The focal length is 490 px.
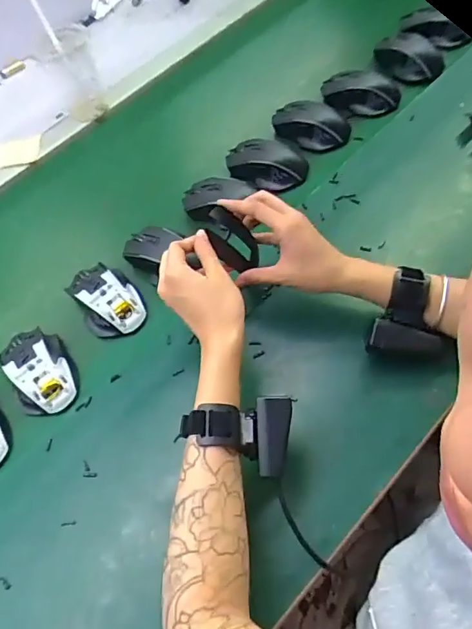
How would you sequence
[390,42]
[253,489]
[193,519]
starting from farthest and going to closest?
[390,42]
[253,489]
[193,519]

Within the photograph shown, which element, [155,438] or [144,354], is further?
[144,354]

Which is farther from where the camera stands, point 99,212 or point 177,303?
point 99,212

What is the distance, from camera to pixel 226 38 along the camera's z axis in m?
0.93

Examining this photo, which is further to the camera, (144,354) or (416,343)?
(144,354)

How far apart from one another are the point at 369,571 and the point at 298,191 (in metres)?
0.48

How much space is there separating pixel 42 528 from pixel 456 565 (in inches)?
15.12

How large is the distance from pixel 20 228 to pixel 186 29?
56.9 cm

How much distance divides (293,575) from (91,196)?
2.428 ft

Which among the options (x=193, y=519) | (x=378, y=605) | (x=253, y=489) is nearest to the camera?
(x=378, y=605)

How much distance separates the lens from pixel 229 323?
17.69 inches

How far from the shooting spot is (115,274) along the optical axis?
60.0 cm

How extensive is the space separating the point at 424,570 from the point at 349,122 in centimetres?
61.8

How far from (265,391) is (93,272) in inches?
10.68

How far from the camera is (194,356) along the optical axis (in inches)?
22.20

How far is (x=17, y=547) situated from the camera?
473 millimetres

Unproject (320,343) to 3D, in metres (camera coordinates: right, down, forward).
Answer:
(0.096, 0.033, 0.555)

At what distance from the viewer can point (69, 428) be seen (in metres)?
0.54

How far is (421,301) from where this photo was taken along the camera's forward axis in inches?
19.32

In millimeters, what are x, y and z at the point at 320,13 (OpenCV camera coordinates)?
(176, -626, 1013)

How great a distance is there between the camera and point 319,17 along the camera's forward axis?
1016 millimetres

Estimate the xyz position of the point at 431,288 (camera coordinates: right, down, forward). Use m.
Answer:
(0.198, -0.027, 0.495)

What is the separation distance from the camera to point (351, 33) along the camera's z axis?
1.11 meters
